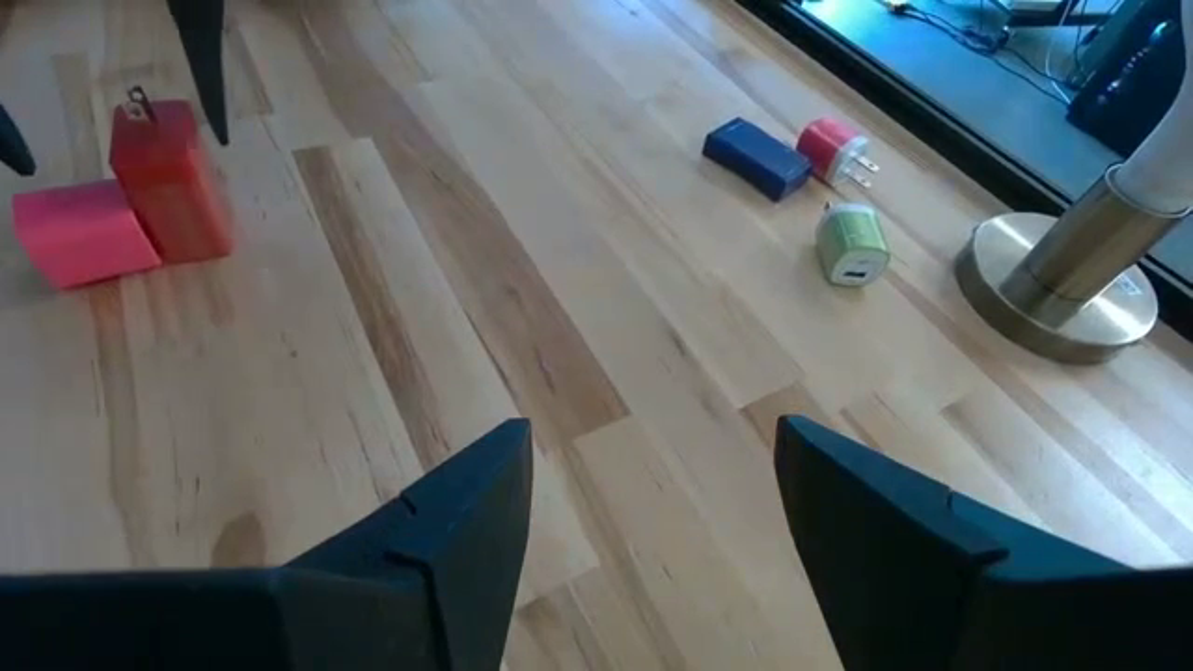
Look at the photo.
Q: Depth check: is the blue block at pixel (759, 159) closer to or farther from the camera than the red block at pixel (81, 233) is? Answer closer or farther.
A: farther
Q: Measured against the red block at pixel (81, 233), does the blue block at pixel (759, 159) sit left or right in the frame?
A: right
